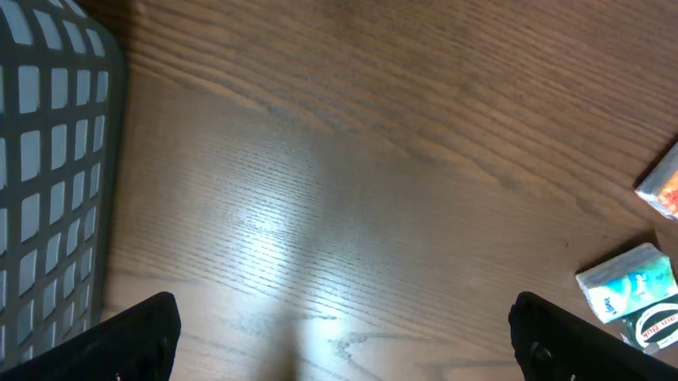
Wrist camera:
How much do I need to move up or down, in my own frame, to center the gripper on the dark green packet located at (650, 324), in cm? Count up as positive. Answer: -20.1
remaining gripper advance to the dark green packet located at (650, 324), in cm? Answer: 18.1
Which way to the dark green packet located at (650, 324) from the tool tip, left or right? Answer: right
